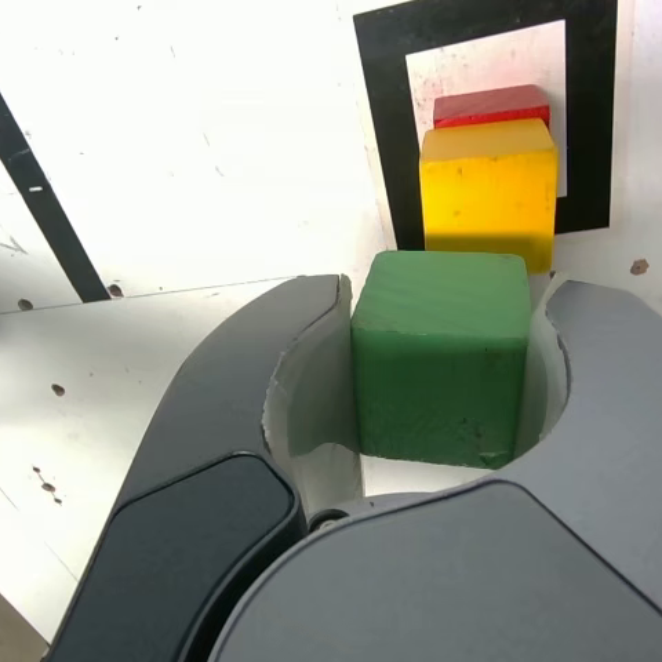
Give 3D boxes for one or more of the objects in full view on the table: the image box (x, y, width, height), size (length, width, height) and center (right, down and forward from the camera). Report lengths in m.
yellow block: [419, 119, 140, 153], [0.039, 0.039, 0.083], [0.055, -0.059, 0.196] m

